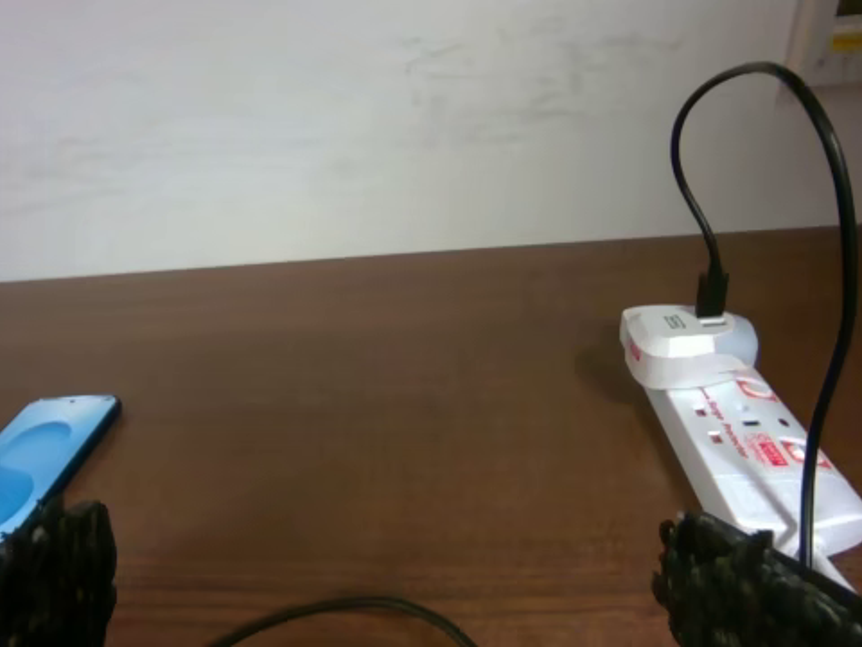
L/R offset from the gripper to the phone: 24 centimetres to the left
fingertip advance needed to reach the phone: 22 centimetres
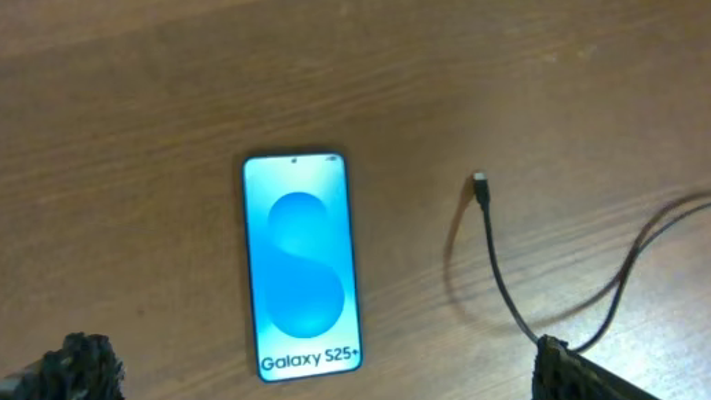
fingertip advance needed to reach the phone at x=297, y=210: 22 centimetres
